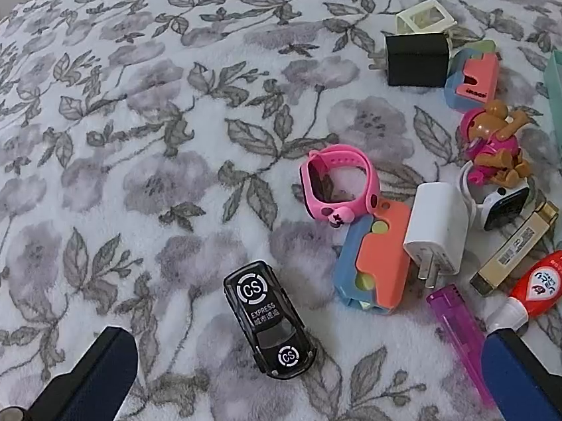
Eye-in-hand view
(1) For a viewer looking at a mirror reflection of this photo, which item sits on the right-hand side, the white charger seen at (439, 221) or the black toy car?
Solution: The black toy car.
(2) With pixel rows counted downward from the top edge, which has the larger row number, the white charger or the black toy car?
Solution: The black toy car.
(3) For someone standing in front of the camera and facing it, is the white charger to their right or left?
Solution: Left.
